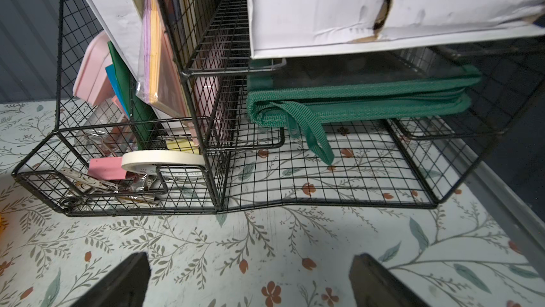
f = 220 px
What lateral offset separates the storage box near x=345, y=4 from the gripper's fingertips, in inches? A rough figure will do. right 2
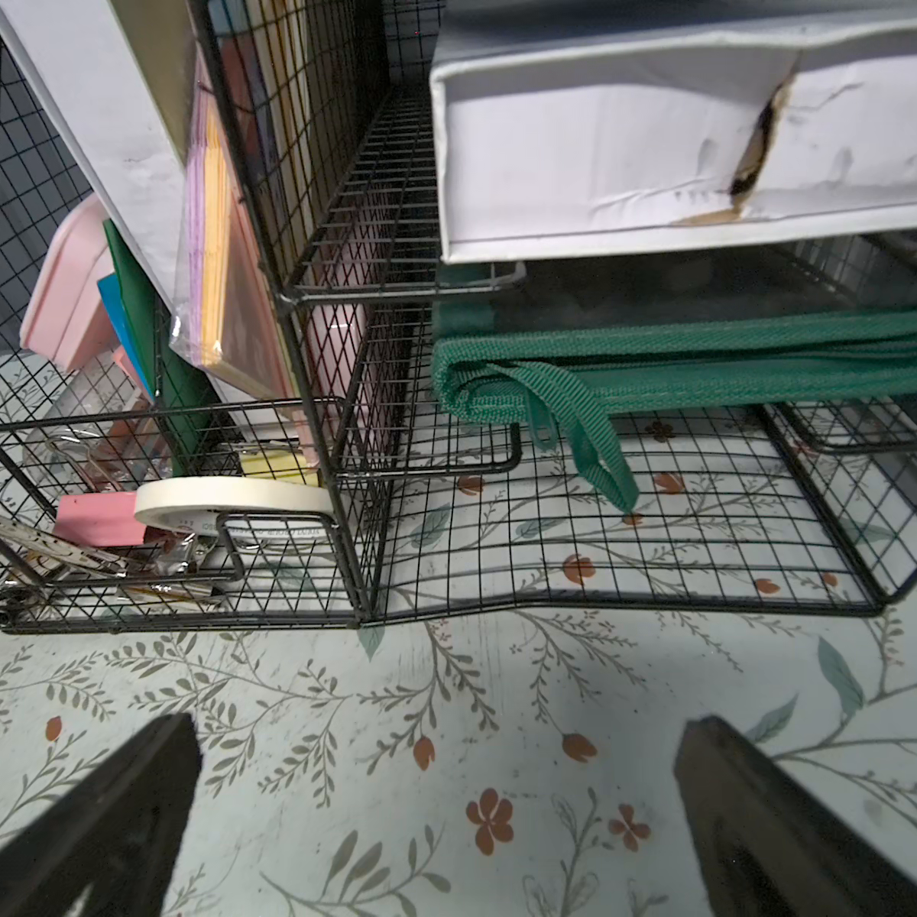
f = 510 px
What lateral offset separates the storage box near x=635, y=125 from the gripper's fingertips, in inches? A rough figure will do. right 2
